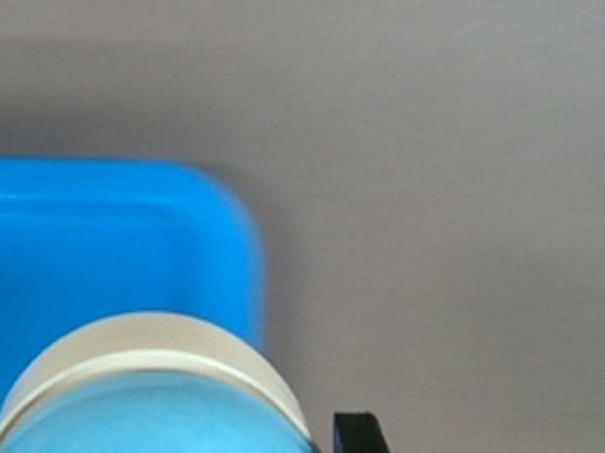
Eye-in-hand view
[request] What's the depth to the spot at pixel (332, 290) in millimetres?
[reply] Depth: 339 mm.
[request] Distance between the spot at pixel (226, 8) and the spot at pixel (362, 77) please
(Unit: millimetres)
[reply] Just about 55 mm.
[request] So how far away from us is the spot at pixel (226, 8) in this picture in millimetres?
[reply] Approximately 318 mm.
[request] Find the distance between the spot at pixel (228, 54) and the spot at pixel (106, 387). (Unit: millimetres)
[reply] Roughly 207 mm in a straight line.
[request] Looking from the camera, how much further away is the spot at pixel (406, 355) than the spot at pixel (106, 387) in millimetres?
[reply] 212 mm.
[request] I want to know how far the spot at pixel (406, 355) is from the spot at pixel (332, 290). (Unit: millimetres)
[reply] Best guess: 37 mm.
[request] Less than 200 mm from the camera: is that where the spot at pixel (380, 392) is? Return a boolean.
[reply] False
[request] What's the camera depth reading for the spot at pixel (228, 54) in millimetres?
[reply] About 321 mm from the camera.
